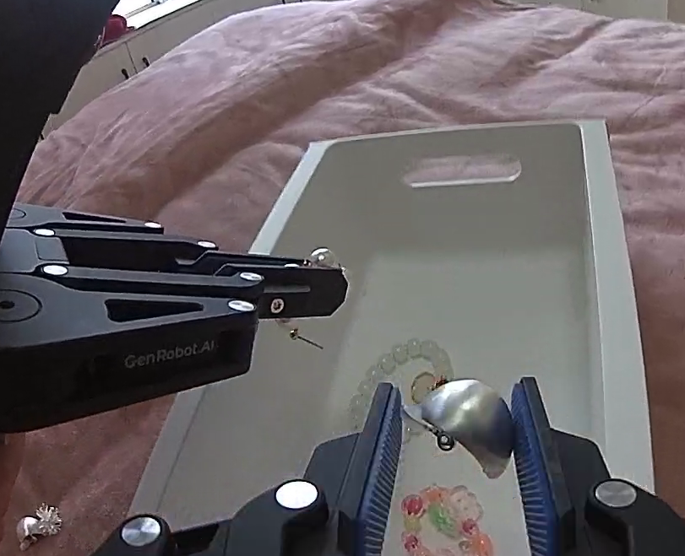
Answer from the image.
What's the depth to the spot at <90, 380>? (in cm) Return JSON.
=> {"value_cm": 9.7}
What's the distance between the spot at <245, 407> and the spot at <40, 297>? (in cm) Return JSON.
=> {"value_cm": 14.1}
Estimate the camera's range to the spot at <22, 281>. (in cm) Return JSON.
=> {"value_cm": 11.2}
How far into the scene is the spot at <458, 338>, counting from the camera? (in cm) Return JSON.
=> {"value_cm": 30.6}
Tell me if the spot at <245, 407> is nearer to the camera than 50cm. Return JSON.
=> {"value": true}
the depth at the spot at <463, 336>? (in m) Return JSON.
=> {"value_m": 0.306}
